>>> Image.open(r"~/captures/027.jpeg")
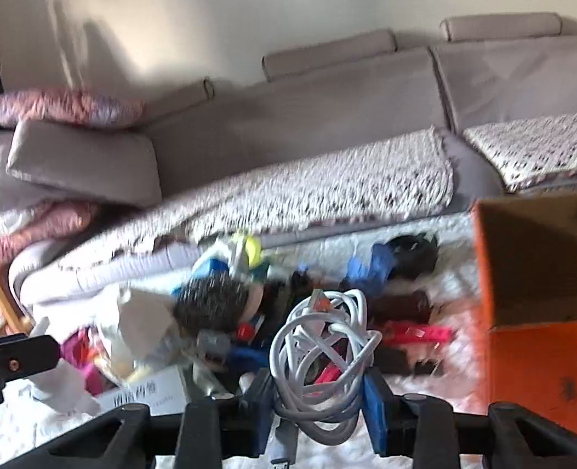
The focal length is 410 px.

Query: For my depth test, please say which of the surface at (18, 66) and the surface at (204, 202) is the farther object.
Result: the surface at (18, 66)
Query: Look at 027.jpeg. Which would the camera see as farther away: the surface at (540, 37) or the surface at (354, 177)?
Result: the surface at (540, 37)
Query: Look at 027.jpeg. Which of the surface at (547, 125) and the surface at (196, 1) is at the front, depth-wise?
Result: the surface at (547, 125)
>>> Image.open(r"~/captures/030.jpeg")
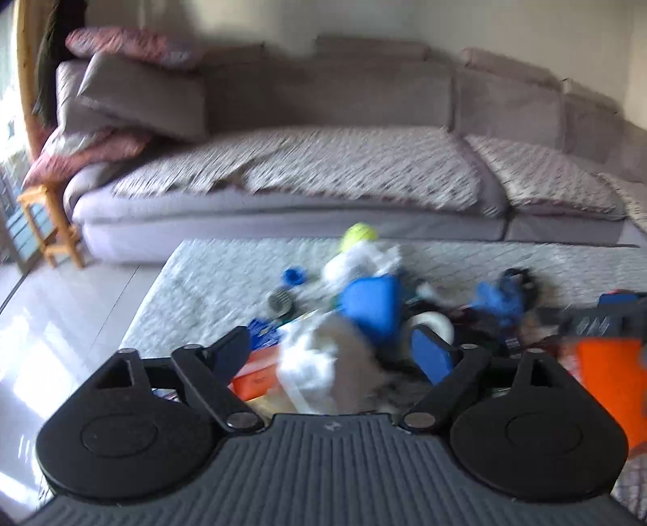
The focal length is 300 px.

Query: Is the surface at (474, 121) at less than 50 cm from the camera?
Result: no
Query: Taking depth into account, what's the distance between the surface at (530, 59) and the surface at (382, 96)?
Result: 81.2 cm
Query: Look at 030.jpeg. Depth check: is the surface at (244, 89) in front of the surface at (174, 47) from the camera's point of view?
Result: no
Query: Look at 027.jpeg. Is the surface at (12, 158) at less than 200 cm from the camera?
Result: yes
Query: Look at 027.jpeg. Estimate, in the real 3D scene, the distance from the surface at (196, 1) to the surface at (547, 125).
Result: 129.6 cm
